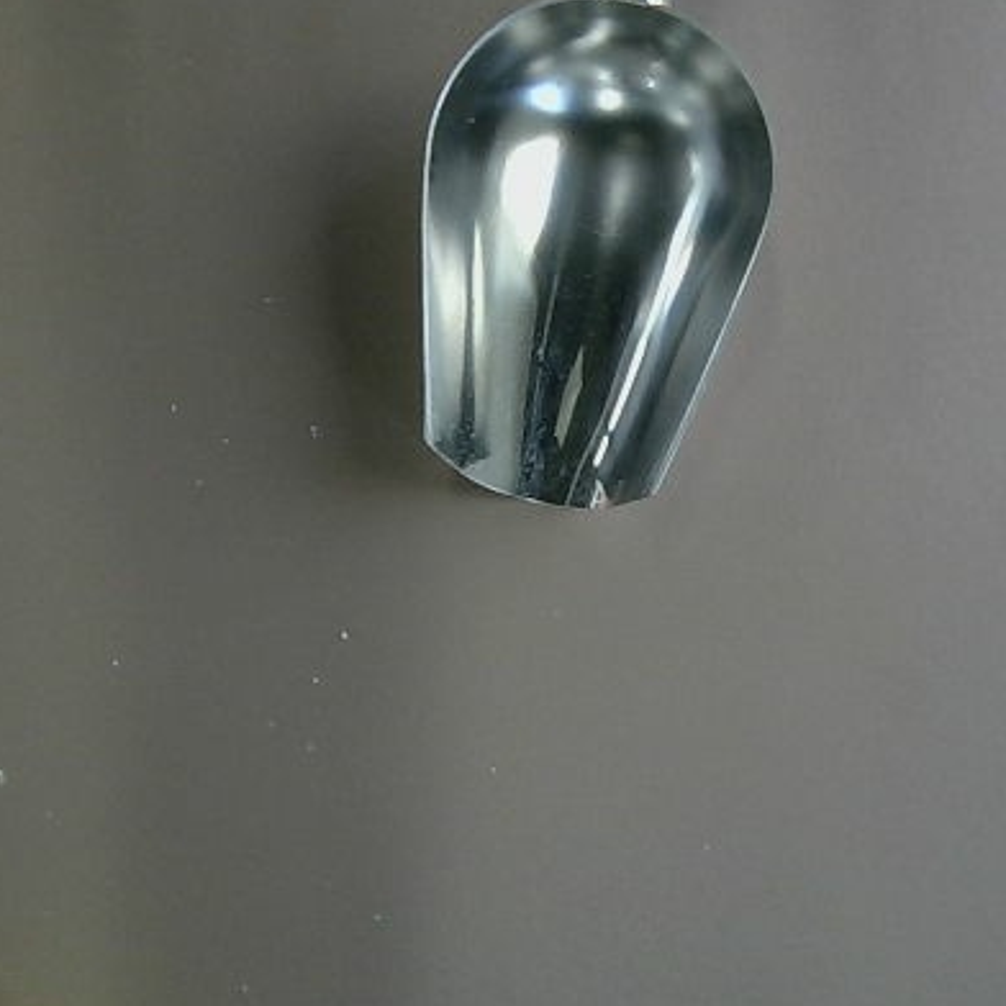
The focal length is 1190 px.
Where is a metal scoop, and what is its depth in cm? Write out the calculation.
Location: (596, 173)
Edge pixels: (429, 144), (768, 144)
Apparent size = 768 - 429 = 339 px
Real size ~ 9.3 cm
Distance = focal length * real size / apparent size = 1190 * 9.3 / 339 = 32.6 cm
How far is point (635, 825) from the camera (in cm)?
36.0
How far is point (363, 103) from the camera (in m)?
0.36
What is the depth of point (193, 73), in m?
0.36
